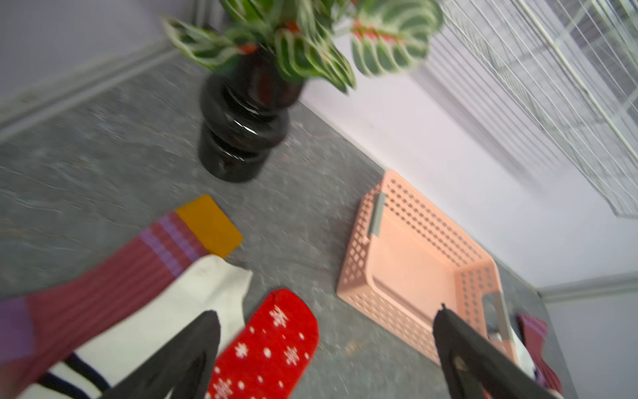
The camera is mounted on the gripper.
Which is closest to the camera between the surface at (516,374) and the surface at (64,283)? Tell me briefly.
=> Looks like the surface at (516,374).
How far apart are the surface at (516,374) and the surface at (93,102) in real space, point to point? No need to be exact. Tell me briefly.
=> Roughly 41 cm in a straight line.
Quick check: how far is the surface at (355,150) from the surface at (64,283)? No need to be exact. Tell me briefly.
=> Roughly 47 cm.
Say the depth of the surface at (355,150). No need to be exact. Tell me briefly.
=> Looks like 51 cm.
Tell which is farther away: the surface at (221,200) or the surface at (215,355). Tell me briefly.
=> The surface at (221,200) is further.
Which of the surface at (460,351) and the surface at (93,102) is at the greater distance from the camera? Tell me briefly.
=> The surface at (93,102), I'd say.
